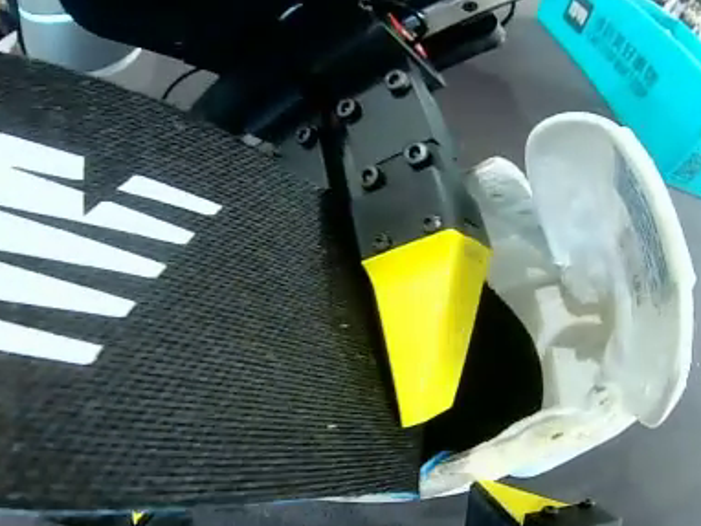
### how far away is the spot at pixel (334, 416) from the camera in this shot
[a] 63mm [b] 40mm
[a] 63mm

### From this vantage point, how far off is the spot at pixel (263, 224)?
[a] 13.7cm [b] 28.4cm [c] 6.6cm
[c] 6.6cm

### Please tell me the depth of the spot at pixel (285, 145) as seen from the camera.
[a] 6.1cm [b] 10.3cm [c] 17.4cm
[b] 10.3cm

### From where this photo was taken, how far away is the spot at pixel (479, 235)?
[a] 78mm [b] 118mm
[a] 78mm

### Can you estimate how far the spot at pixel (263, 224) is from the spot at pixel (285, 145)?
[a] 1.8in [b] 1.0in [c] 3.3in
[a] 1.8in

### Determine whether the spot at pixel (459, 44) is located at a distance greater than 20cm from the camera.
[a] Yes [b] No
[b] No

